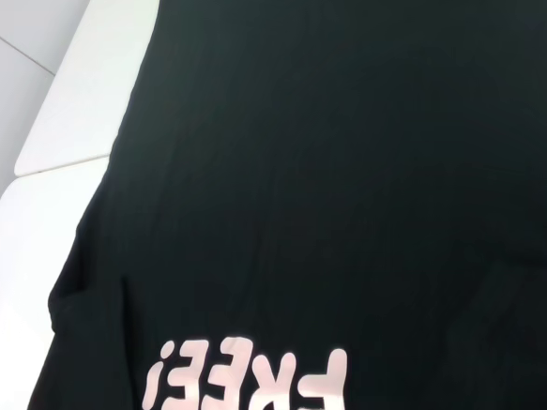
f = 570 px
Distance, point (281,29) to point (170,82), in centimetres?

Roughly 15.4 centimetres.

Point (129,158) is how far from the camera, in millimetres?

Roughly 601 millimetres.

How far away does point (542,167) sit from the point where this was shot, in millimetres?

Roughly 299 millimetres.

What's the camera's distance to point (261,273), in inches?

Roughly 15.6 inches.

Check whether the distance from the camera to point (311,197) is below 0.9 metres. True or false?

True.

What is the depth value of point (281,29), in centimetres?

Roughly 52.7 centimetres.

